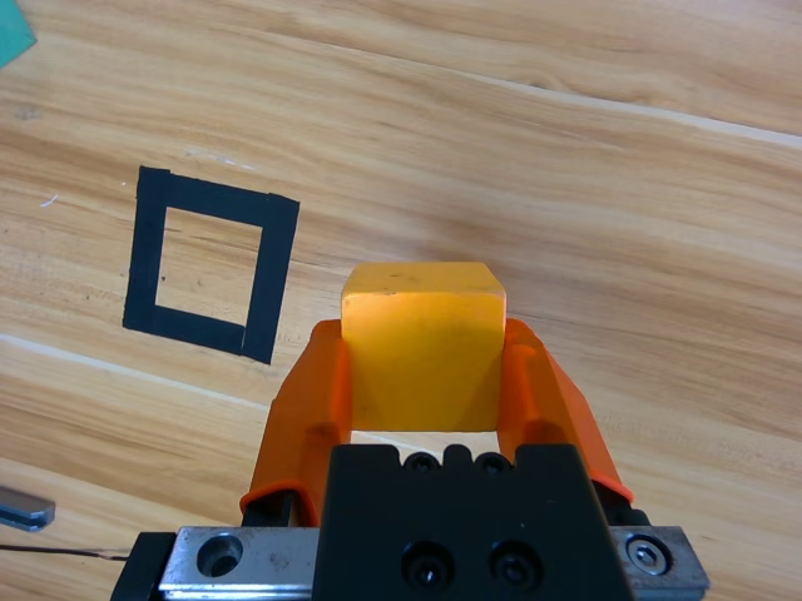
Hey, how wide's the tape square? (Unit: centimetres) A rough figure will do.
10
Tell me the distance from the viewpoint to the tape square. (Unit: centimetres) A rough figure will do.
30
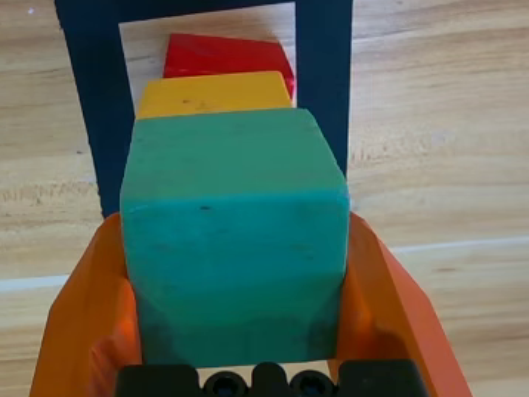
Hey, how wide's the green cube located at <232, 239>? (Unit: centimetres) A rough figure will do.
4
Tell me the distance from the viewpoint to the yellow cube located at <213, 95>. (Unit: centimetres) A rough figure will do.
16
